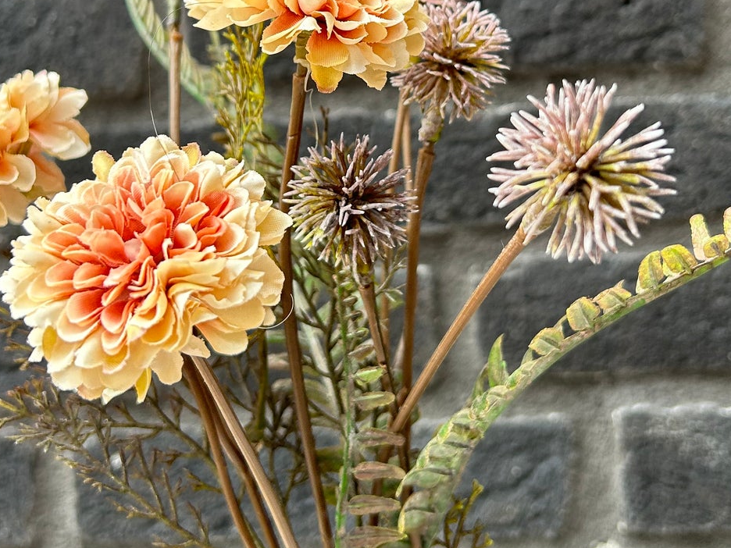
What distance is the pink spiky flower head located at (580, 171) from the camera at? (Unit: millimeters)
~402 millimetres

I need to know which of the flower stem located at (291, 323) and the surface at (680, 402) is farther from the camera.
The surface at (680, 402)

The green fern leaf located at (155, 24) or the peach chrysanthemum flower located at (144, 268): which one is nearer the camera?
The peach chrysanthemum flower

